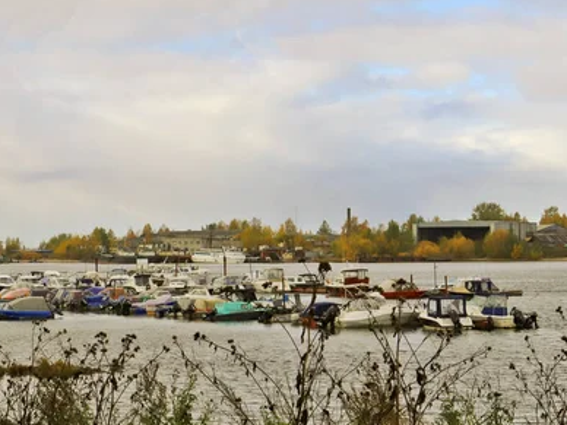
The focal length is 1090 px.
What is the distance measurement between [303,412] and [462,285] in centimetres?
7171

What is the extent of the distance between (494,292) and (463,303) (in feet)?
25.9

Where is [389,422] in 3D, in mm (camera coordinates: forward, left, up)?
(8123, -788, -1565)

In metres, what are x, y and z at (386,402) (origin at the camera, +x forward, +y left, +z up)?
(7.33, -0.69, -1.27)

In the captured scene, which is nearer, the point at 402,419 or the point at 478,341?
the point at 402,419

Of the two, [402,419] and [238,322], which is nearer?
[402,419]

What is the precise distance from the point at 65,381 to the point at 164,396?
0.93 meters

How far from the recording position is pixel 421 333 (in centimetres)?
5912

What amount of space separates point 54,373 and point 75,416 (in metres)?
0.96

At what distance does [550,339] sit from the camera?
55402 mm

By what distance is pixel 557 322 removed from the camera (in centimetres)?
6810

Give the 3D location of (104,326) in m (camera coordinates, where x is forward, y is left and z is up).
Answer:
(70.00, 11.46, -7.30)

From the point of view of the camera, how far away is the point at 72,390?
8110 millimetres

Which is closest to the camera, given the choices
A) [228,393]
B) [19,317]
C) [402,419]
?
[228,393]

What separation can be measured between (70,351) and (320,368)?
3099mm

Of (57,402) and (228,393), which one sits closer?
(228,393)

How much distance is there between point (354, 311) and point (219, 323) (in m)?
11.9

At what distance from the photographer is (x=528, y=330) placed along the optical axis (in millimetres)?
61967

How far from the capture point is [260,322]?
68.8 m

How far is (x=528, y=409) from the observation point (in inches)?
1088

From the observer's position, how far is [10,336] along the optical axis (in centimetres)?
6219

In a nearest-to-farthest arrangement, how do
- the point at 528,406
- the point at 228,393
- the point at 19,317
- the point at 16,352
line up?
the point at 228,393
the point at 528,406
the point at 16,352
the point at 19,317

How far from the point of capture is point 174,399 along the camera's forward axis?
955cm
